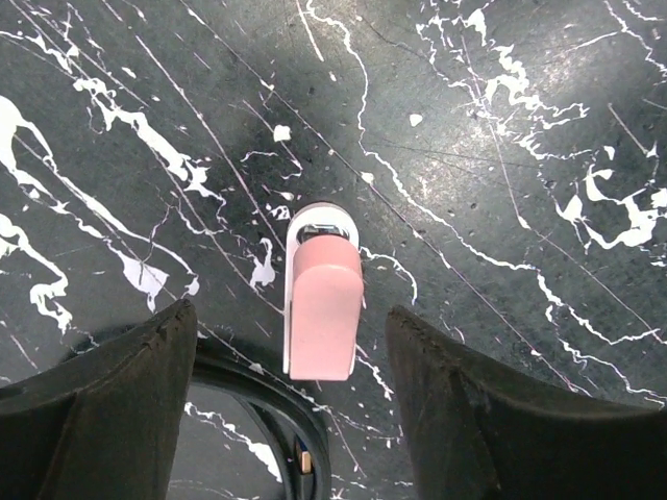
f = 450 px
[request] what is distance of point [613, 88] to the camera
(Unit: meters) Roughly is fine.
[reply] approximately 0.17 meters
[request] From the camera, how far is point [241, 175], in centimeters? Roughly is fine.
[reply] approximately 17 centimeters
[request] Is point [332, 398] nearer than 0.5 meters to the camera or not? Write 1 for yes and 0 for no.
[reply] 1
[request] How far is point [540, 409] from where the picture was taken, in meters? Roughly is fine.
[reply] approximately 0.06 meters
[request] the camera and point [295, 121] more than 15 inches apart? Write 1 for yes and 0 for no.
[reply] 0
